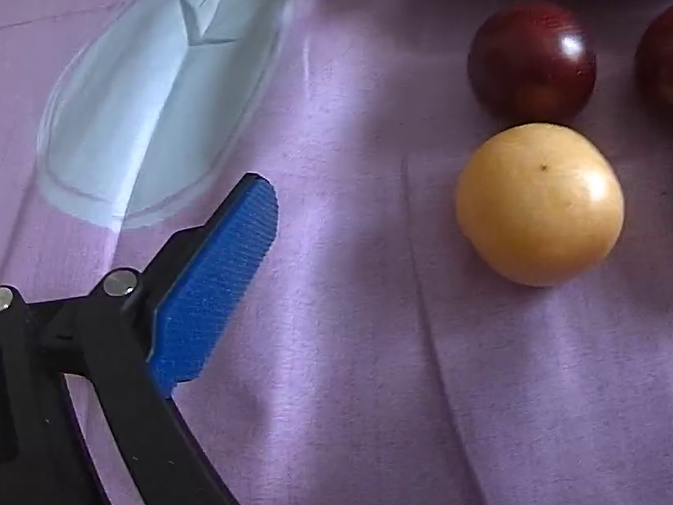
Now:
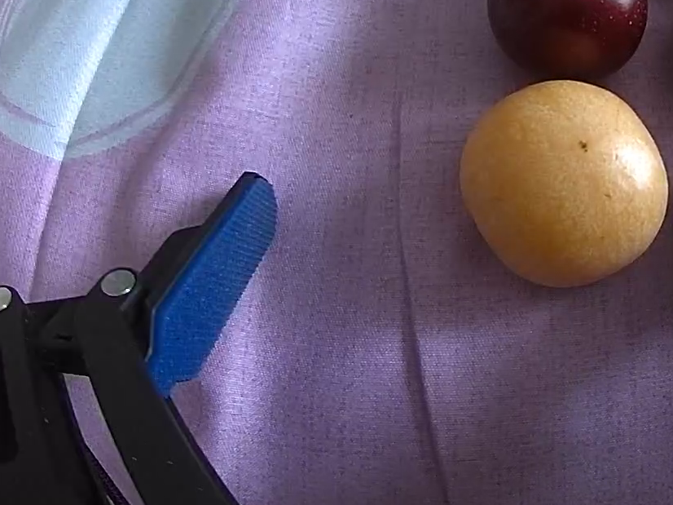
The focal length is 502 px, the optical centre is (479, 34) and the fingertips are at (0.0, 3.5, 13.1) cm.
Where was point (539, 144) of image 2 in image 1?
[509, 171]
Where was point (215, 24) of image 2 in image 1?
[248, 110]
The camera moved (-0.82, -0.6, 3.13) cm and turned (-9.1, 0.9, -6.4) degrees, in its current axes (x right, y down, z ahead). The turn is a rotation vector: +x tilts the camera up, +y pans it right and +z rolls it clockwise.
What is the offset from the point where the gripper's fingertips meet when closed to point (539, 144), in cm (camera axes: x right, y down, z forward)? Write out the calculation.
Match in image 1: (509, 171)
Lens distortion: small
With the camera's turn undone = (509, 171) rotated by (9.1, -0.9, 6.4) degrees = (490, 90)
Parallax in y = 90 - 144 = -54 px
Pixels from centre = 90 - 34 = 56 px
Depth = (focal length * move down - pixels from centre * move ahead) / parallax = (502 * (-0.6) - 56 * 3.13) / (-54) = (-301.2 - 175.28) / (-54) = -476.48 / (-54) = 8.8 cm
Right of the camera = (x - centre x) * depth / focal length = (539 - 479) * 8.8 / 502 = 1.1 cm
Down from the camera = (y - centre y) * depth / focal length = (144 - 34) * 8.8 / 502 = 1.9 cm
Offset = (right, down, depth) - fingertips = (1.1, 1.9, 8.8) - (0.0, 3.5, 13.1) = (1.1, -1.6, -4.3) cm
Between the fingers? no
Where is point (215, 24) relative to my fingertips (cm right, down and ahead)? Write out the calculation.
Match in image 1: (248, 110)
Lens distortion: too large to triangulate
Depth ≈ 13.8 cm
Right of the camera ≈ -8.0 cm
Down from the camera ≈ -0.3 cm
Offset = (right, down, depth) - fingertips = (-8.0, -0.3, 13.8) - (0.0, 3.5, 13.1) = (-8.0, -3.8, 0.7) cm
Between the fingers? no
